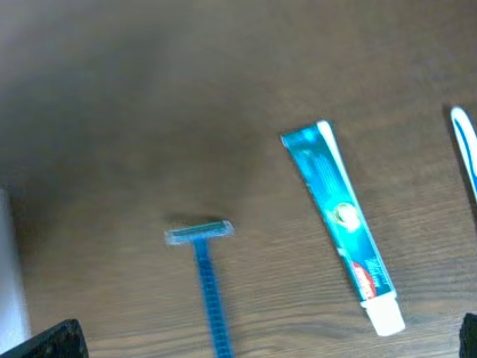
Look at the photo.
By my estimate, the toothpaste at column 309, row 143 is 260 mm from the camera.
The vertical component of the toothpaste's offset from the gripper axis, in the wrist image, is 2 mm up.
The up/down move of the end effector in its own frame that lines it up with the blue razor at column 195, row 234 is 64 mm down.
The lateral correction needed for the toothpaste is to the right.
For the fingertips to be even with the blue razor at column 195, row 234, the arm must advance 169 mm.
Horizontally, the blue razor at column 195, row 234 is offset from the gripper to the left.
